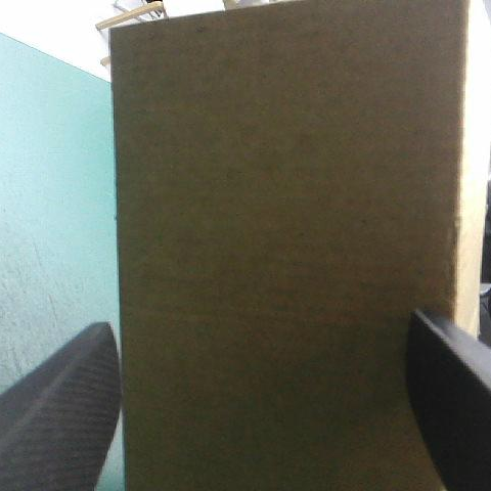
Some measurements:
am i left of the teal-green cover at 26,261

No

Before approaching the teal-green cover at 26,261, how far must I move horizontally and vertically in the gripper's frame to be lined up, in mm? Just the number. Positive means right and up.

[-214, -133]

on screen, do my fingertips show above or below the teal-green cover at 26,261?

Below

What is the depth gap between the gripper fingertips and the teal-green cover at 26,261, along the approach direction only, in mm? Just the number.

333

